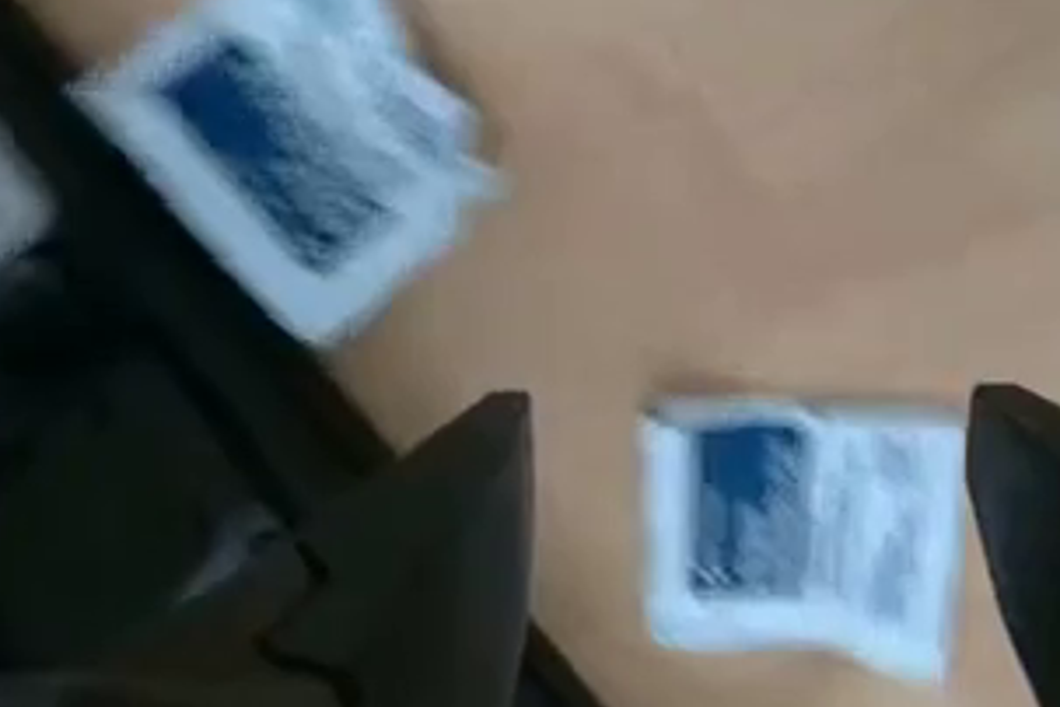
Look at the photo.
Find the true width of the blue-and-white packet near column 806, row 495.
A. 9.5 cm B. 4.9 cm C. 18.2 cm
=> B
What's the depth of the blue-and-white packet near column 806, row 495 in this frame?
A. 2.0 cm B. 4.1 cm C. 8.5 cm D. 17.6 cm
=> D
